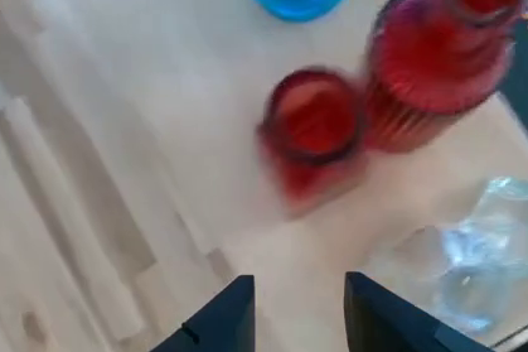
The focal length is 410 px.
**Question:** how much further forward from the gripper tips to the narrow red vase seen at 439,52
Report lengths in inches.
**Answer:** 2.6 inches

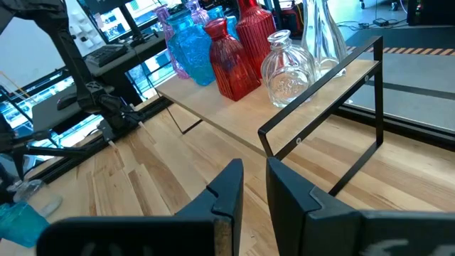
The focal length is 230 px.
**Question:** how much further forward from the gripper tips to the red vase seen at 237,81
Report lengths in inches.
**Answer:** 9.7 inches

